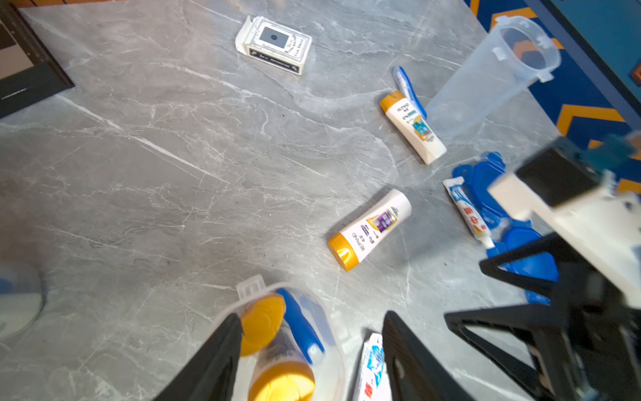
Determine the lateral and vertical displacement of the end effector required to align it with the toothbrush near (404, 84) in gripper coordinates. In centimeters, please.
Right 15.4 cm, then up 7.6 cm
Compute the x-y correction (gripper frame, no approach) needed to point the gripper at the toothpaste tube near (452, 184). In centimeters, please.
Right 21.2 cm, then down 5.0 cm
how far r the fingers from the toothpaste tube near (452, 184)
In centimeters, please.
About 33.1 cm
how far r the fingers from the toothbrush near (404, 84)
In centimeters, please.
About 39.6 cm
